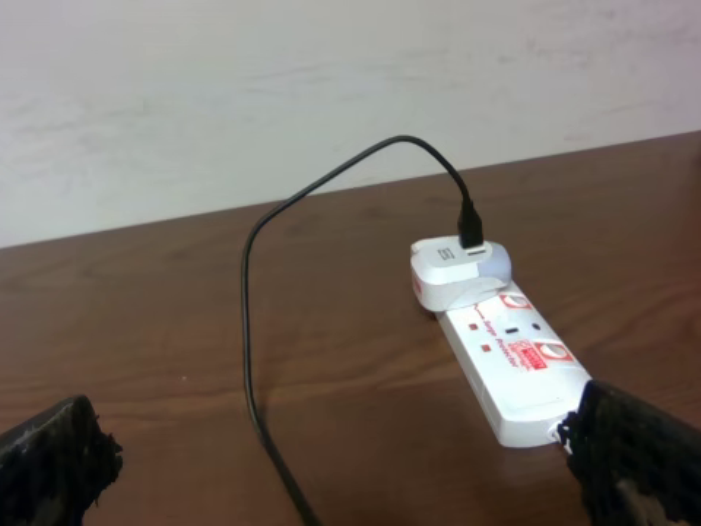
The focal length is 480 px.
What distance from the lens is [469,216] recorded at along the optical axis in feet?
1.126

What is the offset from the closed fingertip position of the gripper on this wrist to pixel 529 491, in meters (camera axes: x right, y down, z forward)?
(0.097, 0.083, 0.153)

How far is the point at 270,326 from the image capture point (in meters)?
0.391

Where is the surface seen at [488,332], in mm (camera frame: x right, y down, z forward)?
(90, 46, 317)

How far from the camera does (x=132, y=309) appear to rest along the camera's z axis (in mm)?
439

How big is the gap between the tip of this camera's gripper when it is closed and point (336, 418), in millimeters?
218

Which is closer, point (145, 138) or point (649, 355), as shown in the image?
point (649, 355)

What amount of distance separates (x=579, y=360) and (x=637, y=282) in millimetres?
107

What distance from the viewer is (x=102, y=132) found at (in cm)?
54.1

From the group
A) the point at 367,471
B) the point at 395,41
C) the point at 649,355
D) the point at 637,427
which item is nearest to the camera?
the point at 637,427

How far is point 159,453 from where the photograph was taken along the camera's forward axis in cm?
29.3

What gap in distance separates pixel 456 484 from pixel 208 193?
1.534 feet

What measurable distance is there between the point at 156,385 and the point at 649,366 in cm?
33.8

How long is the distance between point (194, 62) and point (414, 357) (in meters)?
0.405

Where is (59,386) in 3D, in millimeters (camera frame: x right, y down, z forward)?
(-229, 97, 359)

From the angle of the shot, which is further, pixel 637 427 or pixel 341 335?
pixel 341 335

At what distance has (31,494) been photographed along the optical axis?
0.239ft

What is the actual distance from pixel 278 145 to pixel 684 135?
517 millimetres

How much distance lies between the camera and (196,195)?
599 millimetres

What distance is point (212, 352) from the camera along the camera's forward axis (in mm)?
370

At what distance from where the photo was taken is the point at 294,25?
0.513 m

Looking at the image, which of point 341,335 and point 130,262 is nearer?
point 341,335

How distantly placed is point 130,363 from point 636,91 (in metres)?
0.658

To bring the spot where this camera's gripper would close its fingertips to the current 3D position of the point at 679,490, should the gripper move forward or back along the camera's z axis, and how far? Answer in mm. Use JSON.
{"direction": "back", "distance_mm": 26}

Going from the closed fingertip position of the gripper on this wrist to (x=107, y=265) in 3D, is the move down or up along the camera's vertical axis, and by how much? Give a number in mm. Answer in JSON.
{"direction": "up", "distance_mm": 32}

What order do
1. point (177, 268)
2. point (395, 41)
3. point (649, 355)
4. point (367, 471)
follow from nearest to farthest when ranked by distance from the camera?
point (367, 471)
point (649, 355)
point (177, 268)
point (395, 41)

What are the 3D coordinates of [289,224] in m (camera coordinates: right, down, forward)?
(-0.071, -0.045, 0.549)
